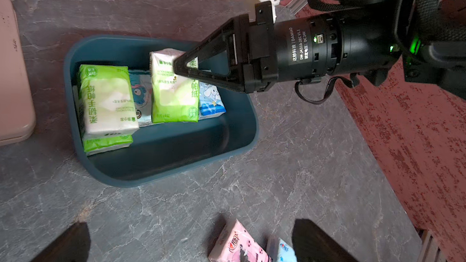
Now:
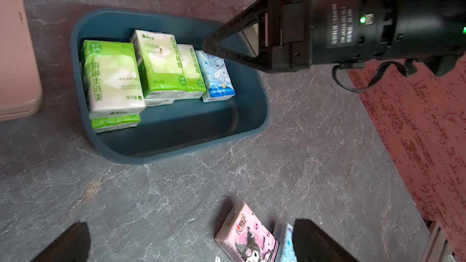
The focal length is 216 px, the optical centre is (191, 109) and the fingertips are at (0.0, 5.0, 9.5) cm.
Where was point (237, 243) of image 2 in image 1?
[230, 261]
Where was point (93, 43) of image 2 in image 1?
[89, 67]
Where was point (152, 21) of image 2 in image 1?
[143, 44]
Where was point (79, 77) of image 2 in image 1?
[72, 100]
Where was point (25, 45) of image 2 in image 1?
[18, 71]
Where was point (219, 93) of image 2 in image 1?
[209, 111]
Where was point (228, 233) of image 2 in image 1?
[221, 251]
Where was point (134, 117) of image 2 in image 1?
[126, 138]
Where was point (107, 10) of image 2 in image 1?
[99, 37]
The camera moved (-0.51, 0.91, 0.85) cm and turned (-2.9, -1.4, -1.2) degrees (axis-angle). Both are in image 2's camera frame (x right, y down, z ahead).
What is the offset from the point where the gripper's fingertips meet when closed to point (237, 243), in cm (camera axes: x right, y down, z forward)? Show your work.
Match in image 1: (230, 261)
Lens distortion: small
Corrected for the turn = (230, 261) rotated by (2.9, 1.4, 1.2) degrees = (231, 247)
Shift in x = 231 - 237 = -6 px, too small to triangulate
Depth: about 25.2 cm
Right of the camera: about 5.4 cm
Down from the camera: about 14.7 cm
From the fingertips = (right, down, depth) - fingertips = (5.4, 14.7, 25.2) - (0.0, 5.0, 9.5) = (5.4, 9.7, 15.7) cm
If I closed now, would that point be between the fingertips? no
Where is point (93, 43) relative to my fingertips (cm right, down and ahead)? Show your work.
Match in image 1: (89, 67)
Lens distortion: small, but non-square pixels can throw off triangulation
Depth: about 21.9 cm
Right of the camera: about -10.0 cm
Down from the camera: about -6.3 cm
From the fingertips = (right, down, depth) - fingertips = (-10.0, -6.3, 21.9) - (0.0, 5.0, 9.5) = (-10.0, -11.3, 12.4) cm
If I closed now, would that point be between the fingertips? no
